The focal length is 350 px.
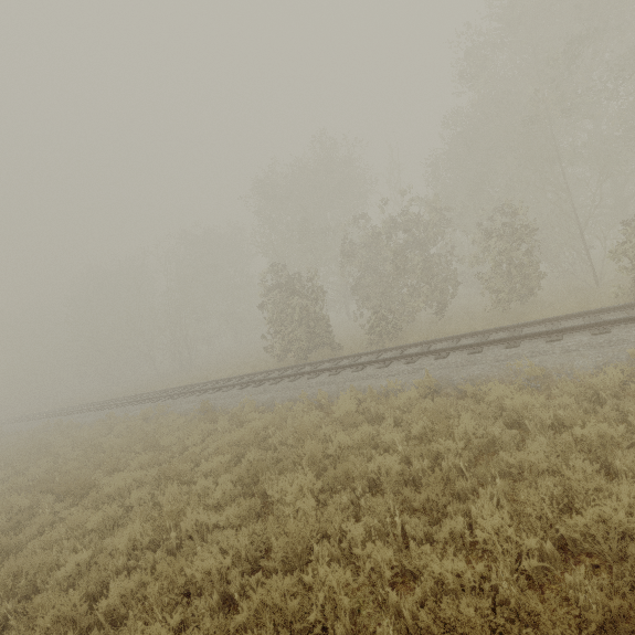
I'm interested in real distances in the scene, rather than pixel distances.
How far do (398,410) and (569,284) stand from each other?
14.2m

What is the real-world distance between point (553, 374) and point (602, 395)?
1206 millimetres

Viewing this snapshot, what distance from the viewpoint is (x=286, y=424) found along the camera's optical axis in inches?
402

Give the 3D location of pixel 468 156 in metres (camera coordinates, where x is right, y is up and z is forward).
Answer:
(10.32, 10.99, 23.35)

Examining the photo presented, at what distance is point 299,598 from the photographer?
12.5 feet

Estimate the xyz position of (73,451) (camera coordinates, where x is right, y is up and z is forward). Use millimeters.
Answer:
(-10421, -5690, 15682)

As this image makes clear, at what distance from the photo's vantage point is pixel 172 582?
16.0 feet

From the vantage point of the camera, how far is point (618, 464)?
4506 millimetres

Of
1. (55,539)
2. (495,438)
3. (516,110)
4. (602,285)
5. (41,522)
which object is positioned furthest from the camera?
(516,110)

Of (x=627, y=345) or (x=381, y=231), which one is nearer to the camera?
(x=627, y=345)

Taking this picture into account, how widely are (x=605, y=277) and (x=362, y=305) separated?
1248 centimetres

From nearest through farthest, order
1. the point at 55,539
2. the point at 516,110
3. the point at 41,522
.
the point at 55,539
the point at 41,522
the point at 516,110

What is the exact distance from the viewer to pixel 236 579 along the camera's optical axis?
4785 mm

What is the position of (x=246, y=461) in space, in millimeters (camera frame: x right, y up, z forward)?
(-1642, -3353, 8474)

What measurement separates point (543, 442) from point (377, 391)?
213 inches

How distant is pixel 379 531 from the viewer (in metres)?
4.95

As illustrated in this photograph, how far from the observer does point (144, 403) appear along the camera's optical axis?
20.2 meters

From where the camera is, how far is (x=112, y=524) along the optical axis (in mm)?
7552

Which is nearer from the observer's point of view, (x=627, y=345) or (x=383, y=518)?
(x=383, y=518)

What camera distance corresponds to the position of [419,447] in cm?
664

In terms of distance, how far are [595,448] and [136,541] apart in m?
7.47

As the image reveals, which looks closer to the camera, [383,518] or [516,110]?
[383,518]
